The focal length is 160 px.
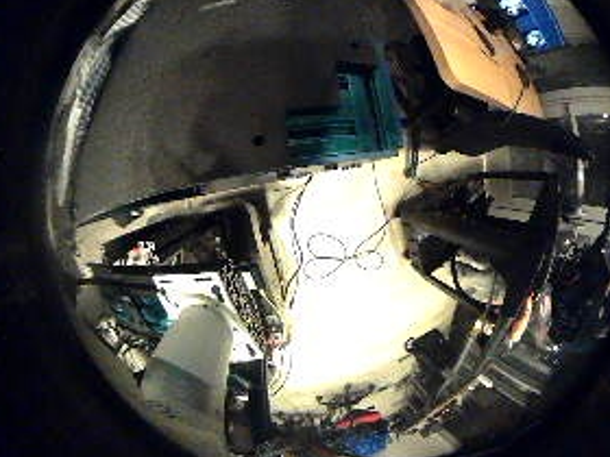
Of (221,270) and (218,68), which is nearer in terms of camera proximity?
(218,68)

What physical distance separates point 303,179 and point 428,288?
1.542m

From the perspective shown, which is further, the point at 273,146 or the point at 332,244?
the point at 332,244

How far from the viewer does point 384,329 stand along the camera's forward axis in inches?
54.60

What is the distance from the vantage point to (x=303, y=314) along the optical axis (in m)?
1.215

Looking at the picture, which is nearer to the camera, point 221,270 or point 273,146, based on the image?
point 273,146

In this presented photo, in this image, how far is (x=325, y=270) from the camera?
3.598 ft

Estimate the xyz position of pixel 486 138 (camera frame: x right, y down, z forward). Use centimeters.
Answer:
(59.7, -27.5, 26.7)

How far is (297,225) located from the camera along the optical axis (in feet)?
3.192

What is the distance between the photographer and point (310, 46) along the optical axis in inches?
3.65

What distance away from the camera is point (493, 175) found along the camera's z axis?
0.623m

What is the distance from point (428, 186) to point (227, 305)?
4.326 ft

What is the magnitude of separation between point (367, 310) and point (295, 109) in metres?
1.494

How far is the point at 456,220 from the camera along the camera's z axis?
0.501 metres

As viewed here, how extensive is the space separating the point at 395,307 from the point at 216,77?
1735mm

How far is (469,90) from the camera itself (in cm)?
11.4

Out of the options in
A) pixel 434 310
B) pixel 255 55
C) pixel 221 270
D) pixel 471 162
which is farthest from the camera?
pixel 434 310

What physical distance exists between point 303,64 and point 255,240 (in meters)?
0.619

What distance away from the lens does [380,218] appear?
1.004 m

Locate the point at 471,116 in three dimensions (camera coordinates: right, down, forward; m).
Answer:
(0.448, -0.292, 0.223)

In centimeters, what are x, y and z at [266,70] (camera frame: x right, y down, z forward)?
(-4.1, -12.8, 9.9)

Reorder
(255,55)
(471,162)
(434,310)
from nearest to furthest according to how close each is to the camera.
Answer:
(255,55) → (471,162) → (434,310)

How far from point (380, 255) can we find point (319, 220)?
538mm
